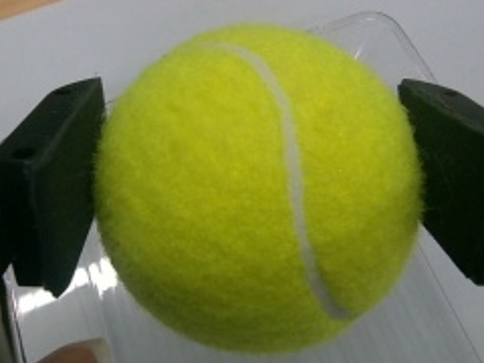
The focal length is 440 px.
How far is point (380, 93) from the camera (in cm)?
9.3
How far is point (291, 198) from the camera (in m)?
0.077
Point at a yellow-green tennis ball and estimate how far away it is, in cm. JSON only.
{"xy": [259, 188], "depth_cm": 7.7}
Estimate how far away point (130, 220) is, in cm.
8.5
